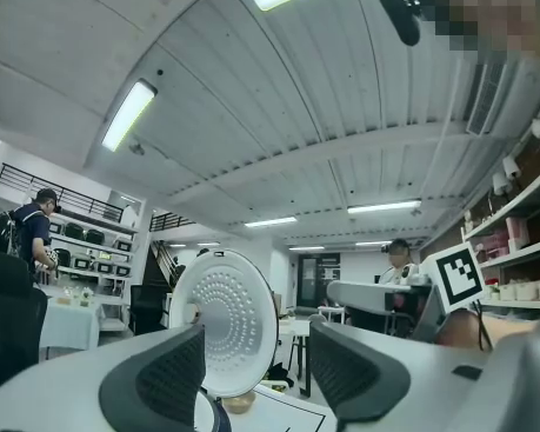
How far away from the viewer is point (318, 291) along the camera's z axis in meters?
4.78

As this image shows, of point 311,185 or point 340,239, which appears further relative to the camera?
point 340,239

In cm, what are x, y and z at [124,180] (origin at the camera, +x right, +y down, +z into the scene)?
(-267.1, -73.5, 270.7)

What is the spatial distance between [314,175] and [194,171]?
1869 millimetres

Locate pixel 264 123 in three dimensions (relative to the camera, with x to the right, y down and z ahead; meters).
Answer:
(-0.056, -1.012, 1.849)

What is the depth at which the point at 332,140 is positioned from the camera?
199.0 cm

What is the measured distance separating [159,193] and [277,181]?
2411 mm

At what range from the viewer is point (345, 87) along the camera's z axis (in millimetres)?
1389

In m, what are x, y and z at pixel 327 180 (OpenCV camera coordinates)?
(0.910, -0.570, 2.765)

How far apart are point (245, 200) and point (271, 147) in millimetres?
1540

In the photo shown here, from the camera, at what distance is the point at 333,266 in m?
4.85

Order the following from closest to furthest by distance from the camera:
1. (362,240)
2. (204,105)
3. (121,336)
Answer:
(204,105), (121,336), (362,240)

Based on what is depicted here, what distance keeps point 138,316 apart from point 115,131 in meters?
2.14

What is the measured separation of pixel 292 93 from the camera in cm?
151.0

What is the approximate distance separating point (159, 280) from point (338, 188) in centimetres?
582.7

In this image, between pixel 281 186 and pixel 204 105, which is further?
pixel 281 186

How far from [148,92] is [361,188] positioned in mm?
3099

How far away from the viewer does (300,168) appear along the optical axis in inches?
100.66

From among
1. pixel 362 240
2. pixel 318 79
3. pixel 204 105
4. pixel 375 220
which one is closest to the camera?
pixel 318 79

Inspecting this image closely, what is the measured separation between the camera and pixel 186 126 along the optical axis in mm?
1854

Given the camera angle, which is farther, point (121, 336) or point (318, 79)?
point (121, 336)

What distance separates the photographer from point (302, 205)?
3.63 metres

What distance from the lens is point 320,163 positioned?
2395 millimetres
